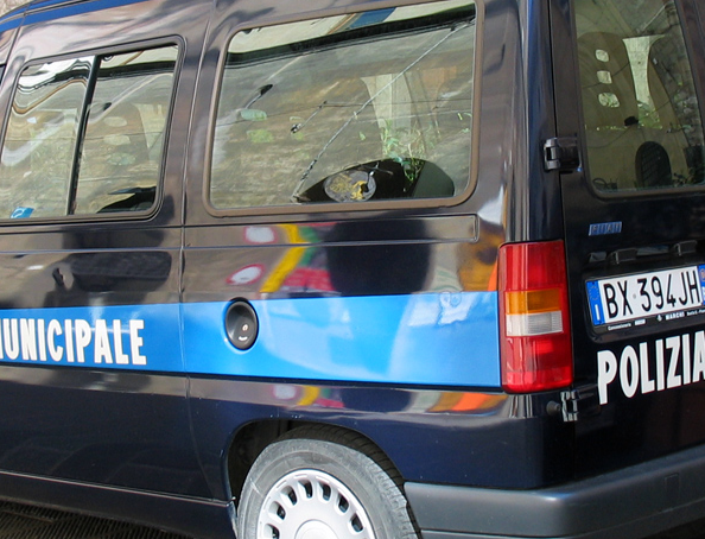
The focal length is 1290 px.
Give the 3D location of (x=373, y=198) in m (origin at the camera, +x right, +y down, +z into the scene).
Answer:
(0.06, -0.19, 3.51)

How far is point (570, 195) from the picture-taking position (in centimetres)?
329

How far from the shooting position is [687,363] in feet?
11.8

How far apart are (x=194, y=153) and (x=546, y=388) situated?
137 centimetres

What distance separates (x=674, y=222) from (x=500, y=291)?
25.9 inches

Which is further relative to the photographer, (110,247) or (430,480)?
(110,247)

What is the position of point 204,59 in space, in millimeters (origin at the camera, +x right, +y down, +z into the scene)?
(-460, -652, 3984)

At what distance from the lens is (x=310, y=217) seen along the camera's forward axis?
3617mm

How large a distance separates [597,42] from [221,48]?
117 centimetres

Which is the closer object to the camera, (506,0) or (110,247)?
(506,0)

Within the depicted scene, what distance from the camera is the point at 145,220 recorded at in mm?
4034

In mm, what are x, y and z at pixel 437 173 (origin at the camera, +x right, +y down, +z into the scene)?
(222, -251, 3394)

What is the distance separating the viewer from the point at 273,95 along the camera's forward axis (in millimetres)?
3794

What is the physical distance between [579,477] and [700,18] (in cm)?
143

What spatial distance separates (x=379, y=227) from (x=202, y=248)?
66 centimetres

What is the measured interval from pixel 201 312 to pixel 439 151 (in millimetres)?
925

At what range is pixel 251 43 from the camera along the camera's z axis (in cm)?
388

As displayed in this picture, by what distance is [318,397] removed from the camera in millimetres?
3566

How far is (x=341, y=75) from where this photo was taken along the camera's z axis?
3637 mm

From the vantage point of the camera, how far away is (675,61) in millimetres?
3694
